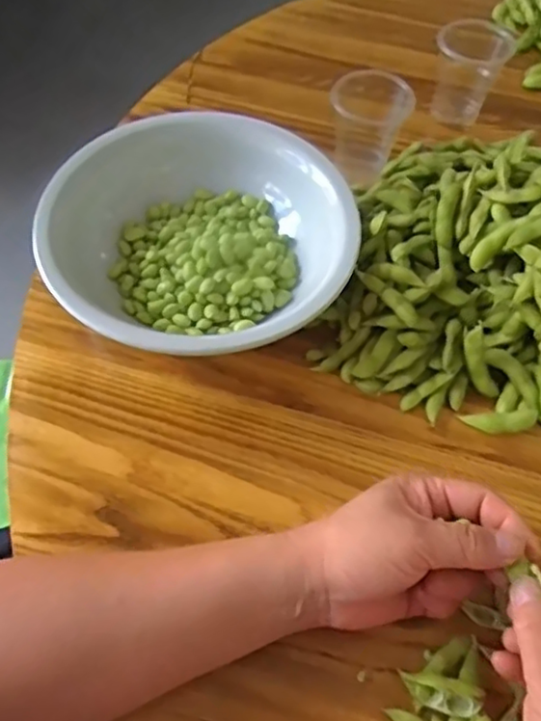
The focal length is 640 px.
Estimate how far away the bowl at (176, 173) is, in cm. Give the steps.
Opposite edges: (32, 233), (360, 233)
Physical size ≈ 23.7 cm
Apparent size = 360 - 32 = 328 px
Distance = focal length · physical size / apparent size = 640 · 23.7 / 328 = 46.2 cm
